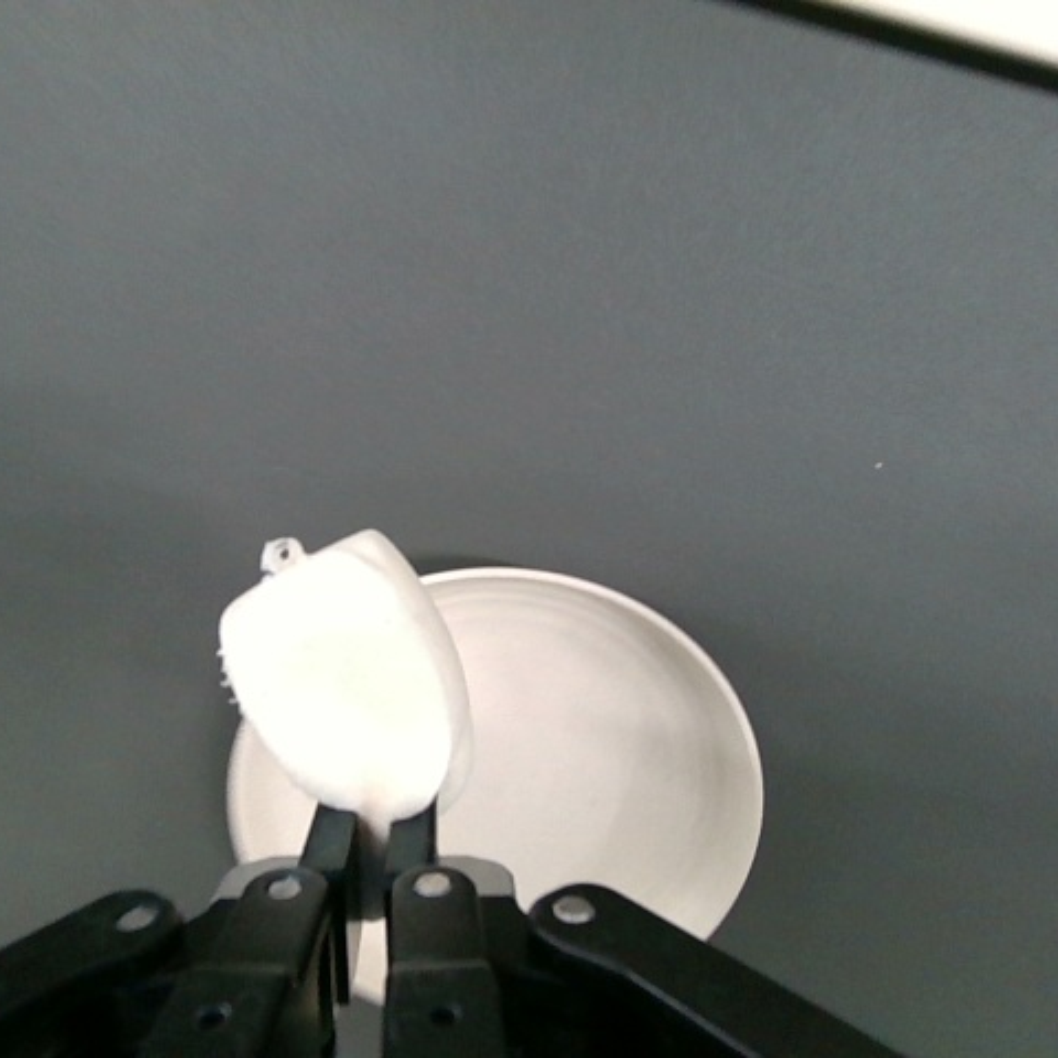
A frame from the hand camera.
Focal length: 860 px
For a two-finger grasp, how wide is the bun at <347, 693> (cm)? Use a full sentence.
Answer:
The real-world width of the bun at <347, 693> is close to 4.1 centimetres.
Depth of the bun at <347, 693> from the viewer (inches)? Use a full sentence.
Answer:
The range from the camera to the bun at <347, 693> is 6.2 inches.
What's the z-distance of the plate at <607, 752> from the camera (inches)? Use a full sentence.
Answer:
Measured from the camera, the plate at <607, 752> is 13.0 inches away.
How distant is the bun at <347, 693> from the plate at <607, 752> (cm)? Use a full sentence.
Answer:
The real-world distance between the plate at <607, 752> and the bun at <347, 693> is approximately 19.7 centimetres.
